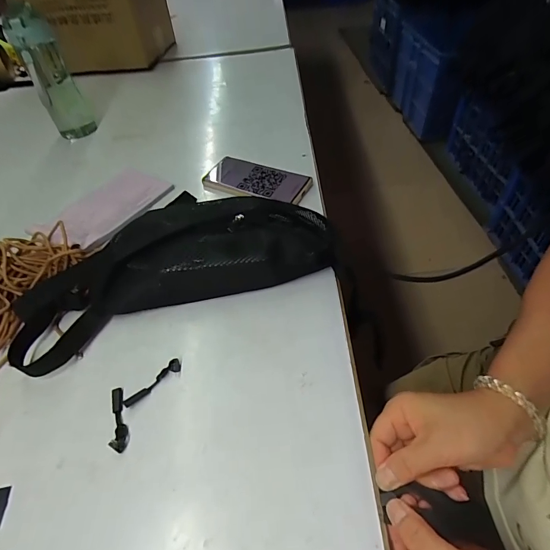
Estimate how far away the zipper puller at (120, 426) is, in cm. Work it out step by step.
Opposite edges: (122, 389), (118, 453)
Physical size parallel to the image plane ≈ 6.0 cm
Size in pixels = √((122 − 118)² + (453 − 389)²) = 64 px
Focal length ≈ 350 px
Depth = focal length × physical size / size in pixels = 350 × 6.0 / 64 = 32.8 cm
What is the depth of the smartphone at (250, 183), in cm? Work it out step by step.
Opposite edges: (209, 171), (307, 191)
Physical size parallel to the image plane ≈ 15.9 cm
Size in pixels = √((307 − 209)² + (191 − 171)²) = 100 px
Depth = focal length × physical size / size in pixels = 350 × 15.9 / 100 = 55.6 cm
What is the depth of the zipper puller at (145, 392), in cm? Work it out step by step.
Opposite edges: (125, 407), (180, 362)
Physical size parallel to the image plane ≈ 7.1 cm
Size in pixels = √((180 − 125)² + (407 − 362)²) = 71 px
Depth = focal length × physical size / size in pixels = 350 × 7.1 / 71 = 35.0 cm
